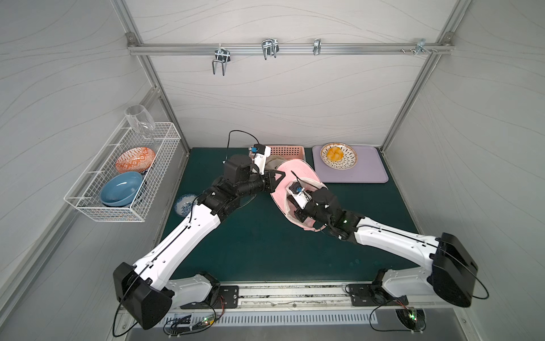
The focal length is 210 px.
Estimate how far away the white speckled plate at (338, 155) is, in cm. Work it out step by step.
Actual size ≈ 20.1 cm
Endpoints: (320, 155), (356, 155)
Size in the image = 356 − 320 = 36 px
Depth = focal length × actual size ÷ size in the image = 210 × 20.1 ÷ 36 = 117.2 cm
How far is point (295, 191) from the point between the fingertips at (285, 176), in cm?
7.1
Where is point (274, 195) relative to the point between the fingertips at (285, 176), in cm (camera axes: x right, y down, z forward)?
-3.5, 6.2, -2.6
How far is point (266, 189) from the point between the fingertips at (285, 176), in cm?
10.1
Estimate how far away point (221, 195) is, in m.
0.52
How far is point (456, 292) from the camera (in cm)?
41.7
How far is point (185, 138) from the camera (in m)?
1.20
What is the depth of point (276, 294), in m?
0.76
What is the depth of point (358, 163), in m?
1.13
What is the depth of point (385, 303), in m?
0.67
